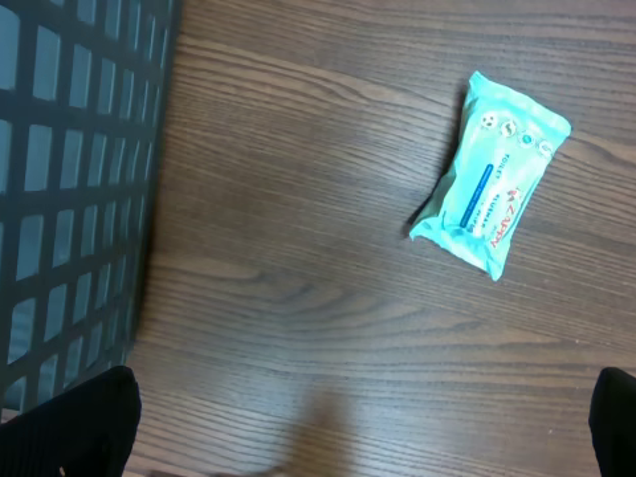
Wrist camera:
I need to know: is the surface at (233, 123) over 82 cm from the camera? Write 1 for yes and 0 for no.
Answer: 0
What is the true 3D distance from the surface at (603, 207) to the surface at (233, 123)? Measure in cm.
Answer: 29.7 cm
Does the surface at (208, 306) fall at a range of less than 60 cm from the camera? Write 1 for yes and 0 for no.
Answer: 1
